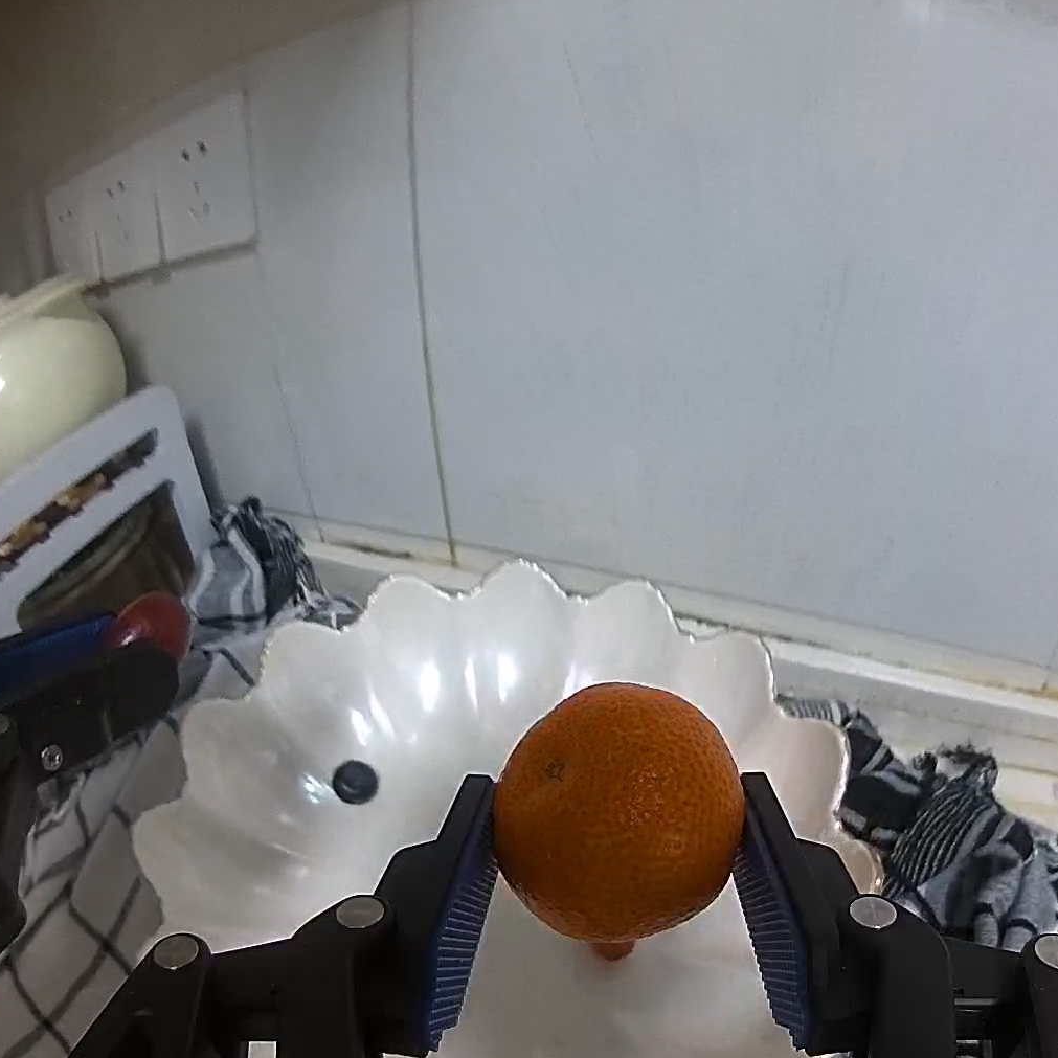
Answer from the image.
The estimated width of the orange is four centimetres.
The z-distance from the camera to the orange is nine centimetres.
